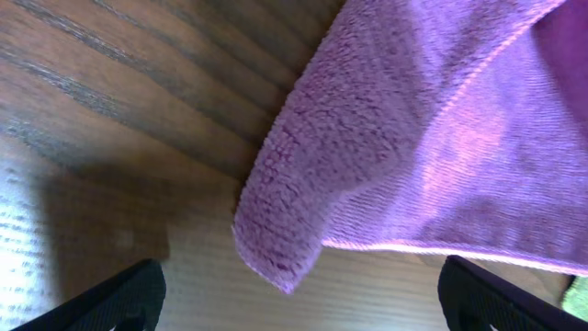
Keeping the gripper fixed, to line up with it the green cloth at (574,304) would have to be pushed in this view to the left.
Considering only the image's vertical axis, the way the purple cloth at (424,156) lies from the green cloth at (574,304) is up.
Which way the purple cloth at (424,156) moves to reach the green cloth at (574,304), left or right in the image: right.
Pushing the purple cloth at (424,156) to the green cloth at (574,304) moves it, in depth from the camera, farther
